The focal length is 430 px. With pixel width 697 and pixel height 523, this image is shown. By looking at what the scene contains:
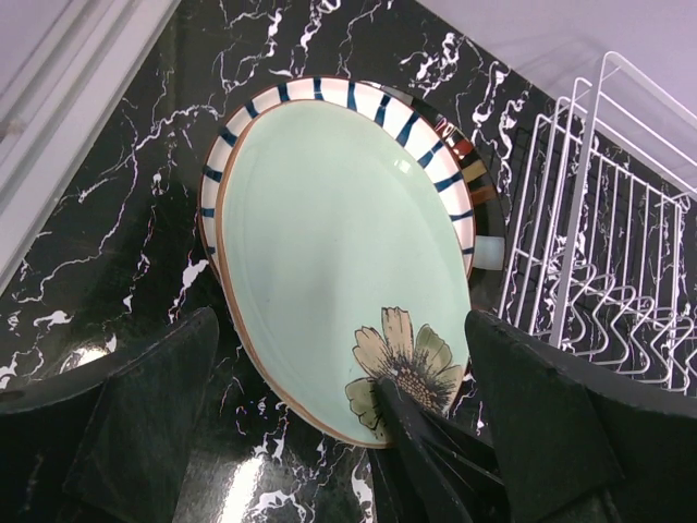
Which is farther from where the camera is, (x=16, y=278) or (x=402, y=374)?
(x=16, y=278)

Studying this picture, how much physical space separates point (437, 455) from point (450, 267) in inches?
5.34

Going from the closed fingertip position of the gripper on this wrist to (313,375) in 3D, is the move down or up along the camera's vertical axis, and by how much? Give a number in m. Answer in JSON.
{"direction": "down", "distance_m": 0.034}

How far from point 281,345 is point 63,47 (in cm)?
35.9

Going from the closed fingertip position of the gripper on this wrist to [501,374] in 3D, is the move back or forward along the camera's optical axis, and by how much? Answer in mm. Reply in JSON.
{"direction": "back", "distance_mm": 30}

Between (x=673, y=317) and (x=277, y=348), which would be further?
(x=673, y=317)

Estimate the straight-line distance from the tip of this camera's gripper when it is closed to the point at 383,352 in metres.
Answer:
0.10

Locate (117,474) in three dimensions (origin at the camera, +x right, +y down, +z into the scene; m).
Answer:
(-0.047, 0.042, 0.085)

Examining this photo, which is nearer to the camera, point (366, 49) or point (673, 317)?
point (366, 49)

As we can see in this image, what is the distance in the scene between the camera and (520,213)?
506 mm

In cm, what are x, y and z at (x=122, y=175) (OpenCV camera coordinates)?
(-18.4, -7.2, 34.1)

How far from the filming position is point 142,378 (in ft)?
0.31

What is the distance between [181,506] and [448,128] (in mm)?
356

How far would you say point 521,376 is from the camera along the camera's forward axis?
0.11 meters

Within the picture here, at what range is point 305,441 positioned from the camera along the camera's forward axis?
36.1cm

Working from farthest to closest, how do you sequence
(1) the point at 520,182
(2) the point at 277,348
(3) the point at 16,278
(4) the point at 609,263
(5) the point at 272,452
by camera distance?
(4) the point at 609,263 → (1) the point at 520,182 → (5) the point at 272,452 → (3) the point at 16,278 → (2) the point at 277,348

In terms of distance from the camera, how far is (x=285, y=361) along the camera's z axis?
194mm

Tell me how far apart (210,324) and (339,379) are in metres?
0.09

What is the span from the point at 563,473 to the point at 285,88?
276mm

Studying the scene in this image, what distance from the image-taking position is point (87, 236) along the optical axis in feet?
1.06

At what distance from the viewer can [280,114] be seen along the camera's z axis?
9.28 inches

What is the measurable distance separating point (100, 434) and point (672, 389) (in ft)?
2.27

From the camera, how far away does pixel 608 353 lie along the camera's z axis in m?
0.53

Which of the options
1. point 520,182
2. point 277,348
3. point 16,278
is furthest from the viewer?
point 520,182

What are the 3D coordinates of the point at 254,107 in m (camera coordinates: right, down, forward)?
(-0.062, -0.103, 0.275)

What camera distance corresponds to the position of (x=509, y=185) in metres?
0.51

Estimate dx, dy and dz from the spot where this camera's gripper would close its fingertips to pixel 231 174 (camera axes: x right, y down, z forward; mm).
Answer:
(-54, -62, 51)
